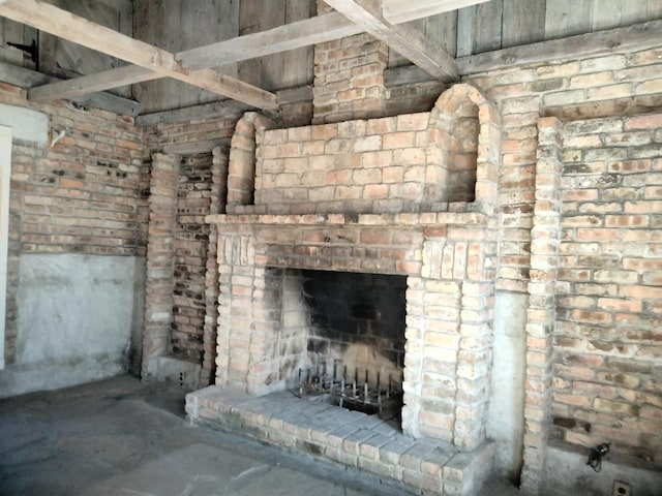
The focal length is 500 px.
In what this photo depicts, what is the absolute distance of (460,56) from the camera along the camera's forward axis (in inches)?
142

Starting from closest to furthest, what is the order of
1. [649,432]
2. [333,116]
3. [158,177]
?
[649,432]
[333,116]
[158,177]

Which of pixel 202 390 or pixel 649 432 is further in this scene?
pixel 202 390

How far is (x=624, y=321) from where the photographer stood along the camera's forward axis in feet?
10.2

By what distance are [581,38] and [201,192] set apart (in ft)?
12.5

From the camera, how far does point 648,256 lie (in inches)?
119

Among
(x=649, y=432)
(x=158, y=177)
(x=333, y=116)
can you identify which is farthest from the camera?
(x=158, y=177)

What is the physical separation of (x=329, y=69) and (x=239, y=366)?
265 centimetres

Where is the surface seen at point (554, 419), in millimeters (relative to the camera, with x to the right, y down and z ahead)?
(1491, 1140, 3328)

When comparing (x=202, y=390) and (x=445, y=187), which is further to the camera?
(x=202, y=390)

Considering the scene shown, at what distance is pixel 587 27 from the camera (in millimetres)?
3186

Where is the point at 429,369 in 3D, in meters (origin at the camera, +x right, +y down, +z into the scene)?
(0.68, 0.84, 3.45)

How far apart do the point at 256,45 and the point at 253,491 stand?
2.89m

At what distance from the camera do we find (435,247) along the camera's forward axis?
3.42 metres

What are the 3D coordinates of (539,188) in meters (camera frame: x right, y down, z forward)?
(1.35, -0.38, 3.23)

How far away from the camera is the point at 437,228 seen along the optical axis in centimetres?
340

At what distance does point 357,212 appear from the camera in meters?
3.76

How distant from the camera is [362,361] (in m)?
4.46

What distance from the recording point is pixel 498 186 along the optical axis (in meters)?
3.46

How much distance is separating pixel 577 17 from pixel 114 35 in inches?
118

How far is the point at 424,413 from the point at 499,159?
1.83 metres

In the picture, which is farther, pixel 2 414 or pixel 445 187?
pixel 2 414

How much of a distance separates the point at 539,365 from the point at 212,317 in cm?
309
